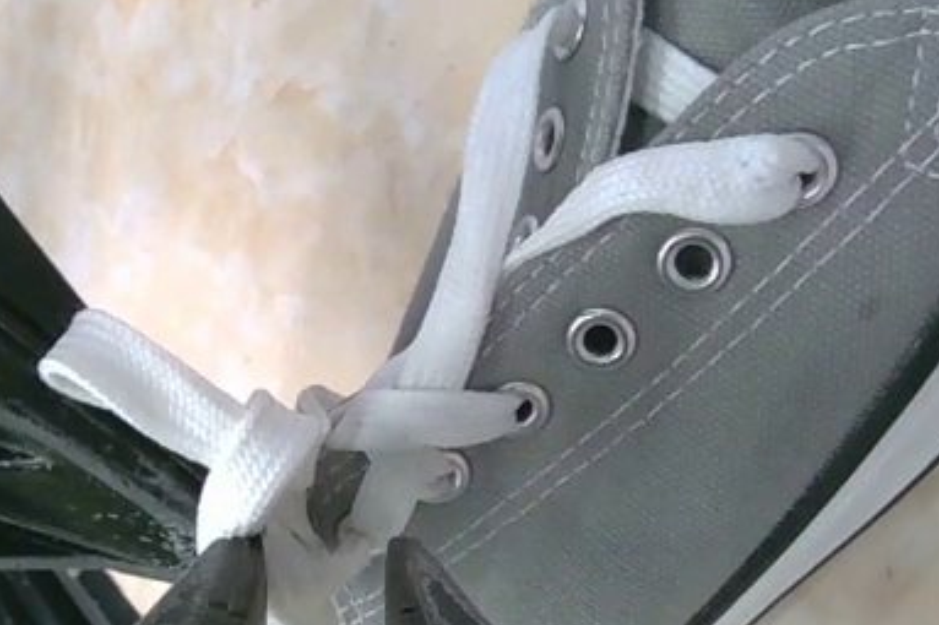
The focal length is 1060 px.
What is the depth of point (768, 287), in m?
0.136
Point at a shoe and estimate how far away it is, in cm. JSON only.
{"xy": [847, 89], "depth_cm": 12.4}
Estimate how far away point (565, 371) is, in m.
0.152
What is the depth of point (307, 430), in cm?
14.6
